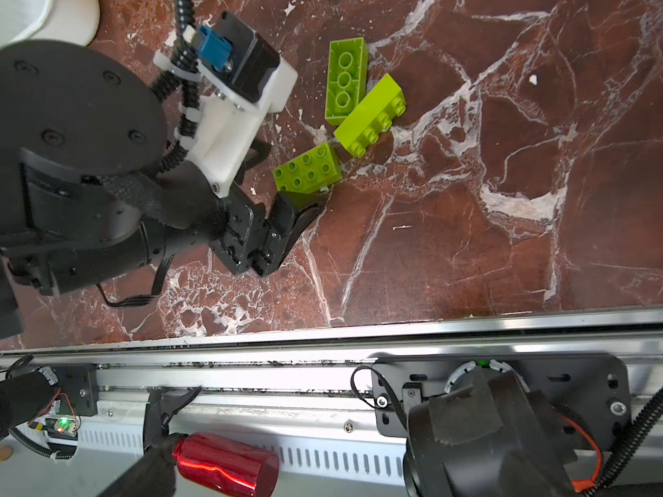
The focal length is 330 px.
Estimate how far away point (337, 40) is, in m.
0.323
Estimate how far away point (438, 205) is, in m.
0.300
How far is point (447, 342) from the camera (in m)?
0.311
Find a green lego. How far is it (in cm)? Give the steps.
Location: (381, 105)
Endpoints: (358, 104), (386, 130)
Apparent size = √((386 - 358)² + (130 - 104)²) = 38 px
Physical size ≈ 3.3 cm
Depth = focal length · physical size / apparent size = 330 · 3.3 / 38 = 28.7 cm
